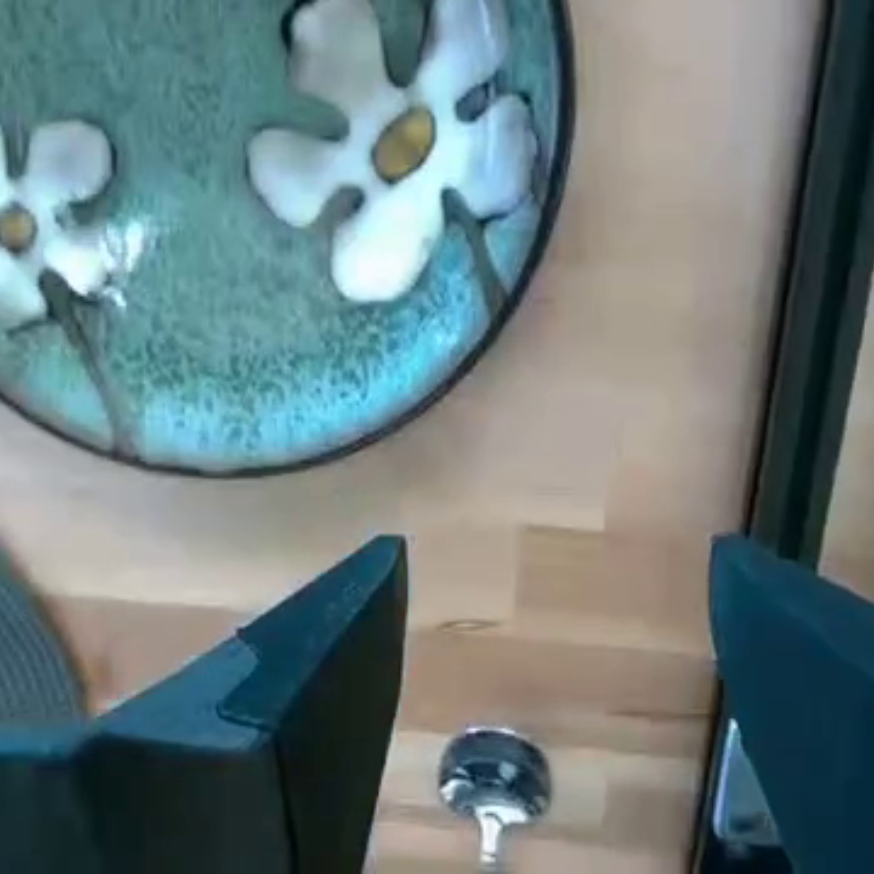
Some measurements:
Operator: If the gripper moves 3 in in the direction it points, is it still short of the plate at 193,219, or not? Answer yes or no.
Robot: Yes.
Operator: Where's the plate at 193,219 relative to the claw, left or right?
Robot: Left.
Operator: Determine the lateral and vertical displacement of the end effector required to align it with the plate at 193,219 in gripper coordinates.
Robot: Left by 4.1 in and up by 1.3 in.
